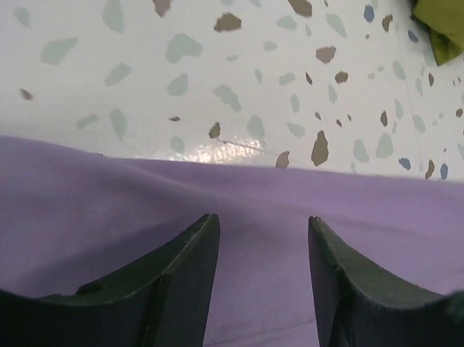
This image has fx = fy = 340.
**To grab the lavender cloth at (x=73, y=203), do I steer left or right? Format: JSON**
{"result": "left"}

